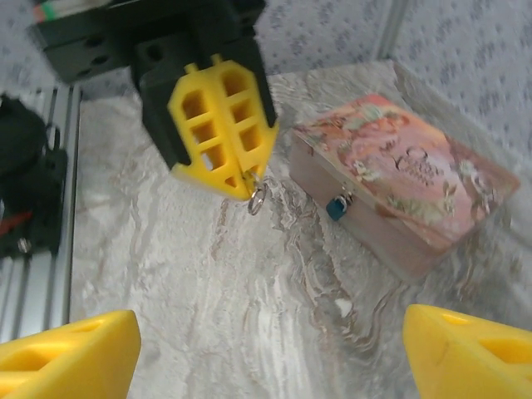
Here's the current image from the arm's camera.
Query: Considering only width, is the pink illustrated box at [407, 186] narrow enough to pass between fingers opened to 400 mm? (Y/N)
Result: Y
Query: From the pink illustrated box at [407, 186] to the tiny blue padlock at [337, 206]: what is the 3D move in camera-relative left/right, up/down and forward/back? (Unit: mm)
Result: 75 left, 24 down, 39 forward
